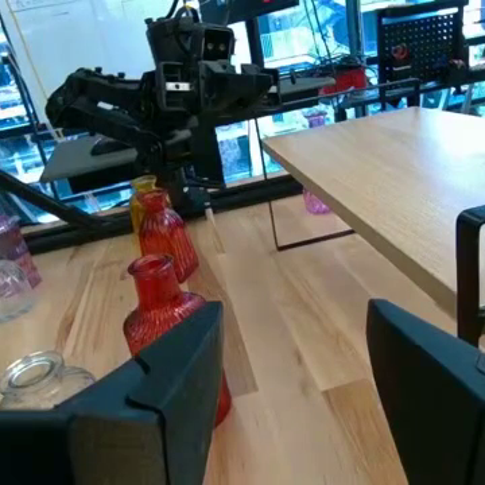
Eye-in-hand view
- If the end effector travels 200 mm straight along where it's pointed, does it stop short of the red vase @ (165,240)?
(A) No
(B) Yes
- (B) Yes
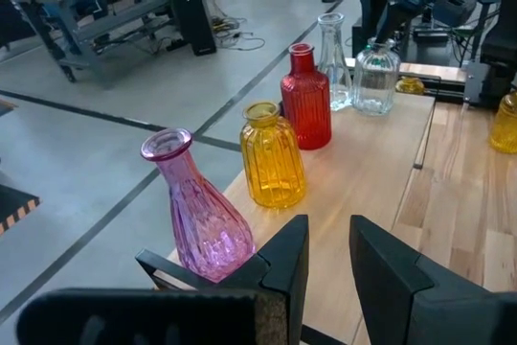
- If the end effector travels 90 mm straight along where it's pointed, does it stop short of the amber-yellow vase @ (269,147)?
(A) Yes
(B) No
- (A) Yes
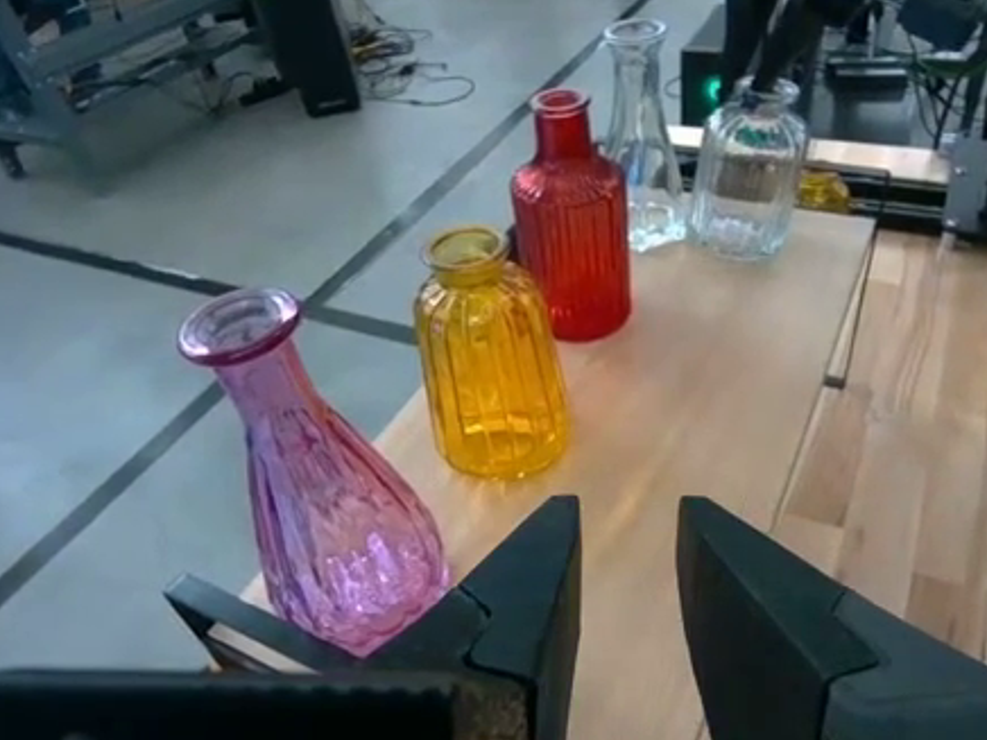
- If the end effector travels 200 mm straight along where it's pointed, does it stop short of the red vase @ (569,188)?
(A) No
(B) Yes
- (B) Yes
